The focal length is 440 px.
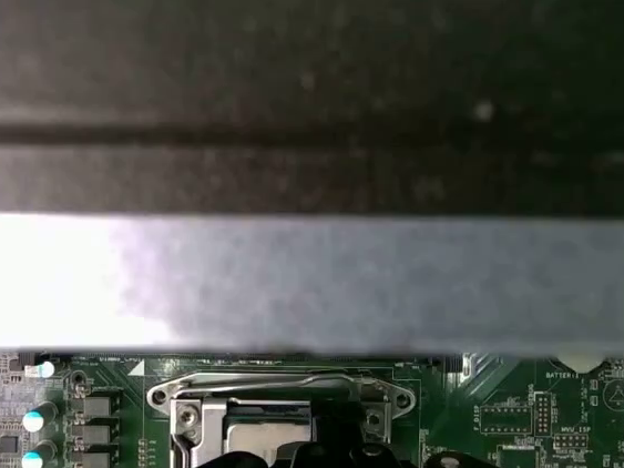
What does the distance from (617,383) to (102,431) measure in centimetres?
19.9

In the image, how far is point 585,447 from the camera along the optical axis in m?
0.17

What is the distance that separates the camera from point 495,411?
17.1 centimetres

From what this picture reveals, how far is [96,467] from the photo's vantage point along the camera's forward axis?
160mm

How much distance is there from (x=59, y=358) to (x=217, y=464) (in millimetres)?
102

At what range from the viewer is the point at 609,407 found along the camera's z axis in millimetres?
172

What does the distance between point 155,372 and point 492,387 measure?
0.430 ft

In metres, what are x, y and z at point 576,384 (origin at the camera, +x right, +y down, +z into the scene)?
(0.104, 0.059, 0.171)

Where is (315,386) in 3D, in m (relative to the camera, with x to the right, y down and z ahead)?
(0.001, 0.058, 0.167)

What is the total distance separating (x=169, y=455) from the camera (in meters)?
0.17

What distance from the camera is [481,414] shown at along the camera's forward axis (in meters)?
0.17

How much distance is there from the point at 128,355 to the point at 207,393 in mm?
34

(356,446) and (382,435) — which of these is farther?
(382,435)

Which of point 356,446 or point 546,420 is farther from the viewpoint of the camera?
point 546,420

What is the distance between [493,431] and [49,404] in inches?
6.81

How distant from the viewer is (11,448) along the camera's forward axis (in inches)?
6.53

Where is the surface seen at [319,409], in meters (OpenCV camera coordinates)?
(0.003, 0.066, 0.164)

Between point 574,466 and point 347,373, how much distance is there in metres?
0.10

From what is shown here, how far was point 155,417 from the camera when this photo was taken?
16.8cm

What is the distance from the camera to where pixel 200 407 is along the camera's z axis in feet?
0.53
